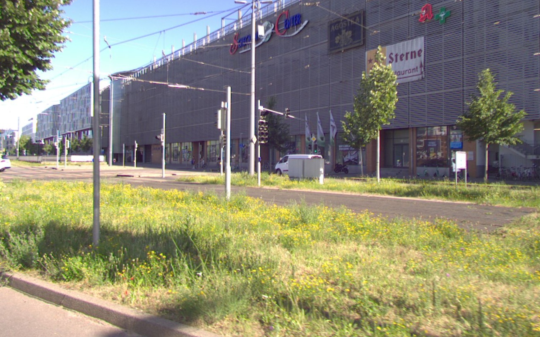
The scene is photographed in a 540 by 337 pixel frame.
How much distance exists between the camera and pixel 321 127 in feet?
165

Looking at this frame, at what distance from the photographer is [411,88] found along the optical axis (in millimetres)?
40311

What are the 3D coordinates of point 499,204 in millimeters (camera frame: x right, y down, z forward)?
(7666, 1144, 14266)

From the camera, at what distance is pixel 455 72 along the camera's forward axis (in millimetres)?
37037

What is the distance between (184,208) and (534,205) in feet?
37.7

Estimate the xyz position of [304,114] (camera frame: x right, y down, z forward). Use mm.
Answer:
(4397, -6707, 52447)

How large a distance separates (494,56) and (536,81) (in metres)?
3.90

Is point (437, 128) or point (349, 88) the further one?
point (349, 88)

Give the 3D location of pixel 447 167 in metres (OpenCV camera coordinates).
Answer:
(16.08, -0.17, 38.29)

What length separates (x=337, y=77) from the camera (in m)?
48.2

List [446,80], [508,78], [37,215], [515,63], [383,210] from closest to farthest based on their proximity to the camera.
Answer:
[37,215], [383,210], [515,63], [508,78], [446,80]

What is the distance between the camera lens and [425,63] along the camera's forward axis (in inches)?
1543

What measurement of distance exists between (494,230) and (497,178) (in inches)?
1081

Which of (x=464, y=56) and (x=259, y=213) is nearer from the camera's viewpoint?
(x=259, y=213)

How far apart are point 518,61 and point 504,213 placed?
82.5ft

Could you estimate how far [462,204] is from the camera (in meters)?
15.0

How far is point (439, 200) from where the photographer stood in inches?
622

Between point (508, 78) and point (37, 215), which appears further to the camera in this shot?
point (508, 78)

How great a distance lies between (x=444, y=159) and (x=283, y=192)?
24.2 metres

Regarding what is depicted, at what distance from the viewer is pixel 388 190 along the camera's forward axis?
60.4 ft

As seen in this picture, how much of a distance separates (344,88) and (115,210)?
40187mm

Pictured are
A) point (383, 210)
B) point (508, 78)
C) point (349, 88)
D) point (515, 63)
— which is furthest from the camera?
point (349, 88)

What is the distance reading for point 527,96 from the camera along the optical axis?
113 feet
